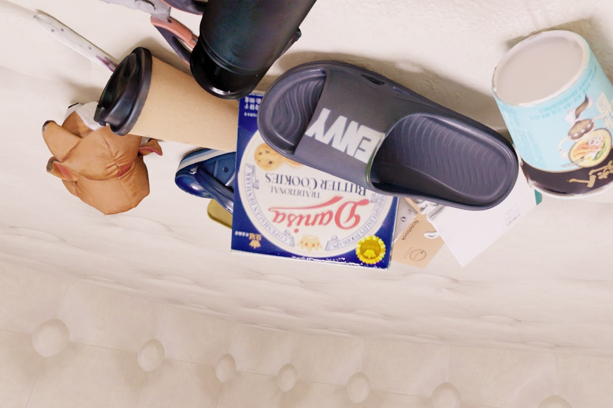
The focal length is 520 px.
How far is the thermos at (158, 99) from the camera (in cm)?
56.0
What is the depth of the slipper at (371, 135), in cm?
49.6
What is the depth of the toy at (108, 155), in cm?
68.2
